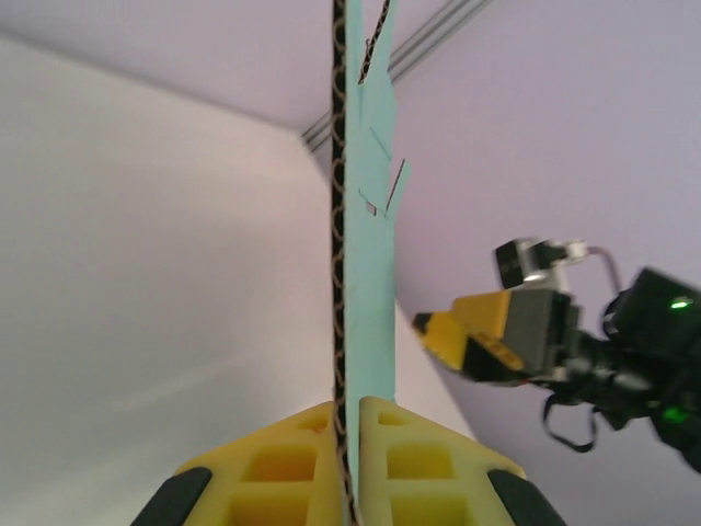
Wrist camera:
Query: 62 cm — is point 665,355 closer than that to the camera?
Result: Yes
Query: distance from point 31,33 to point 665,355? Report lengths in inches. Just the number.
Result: 24.5
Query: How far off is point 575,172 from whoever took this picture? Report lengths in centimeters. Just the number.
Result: 62.9
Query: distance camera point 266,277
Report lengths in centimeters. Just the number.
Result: 49.2
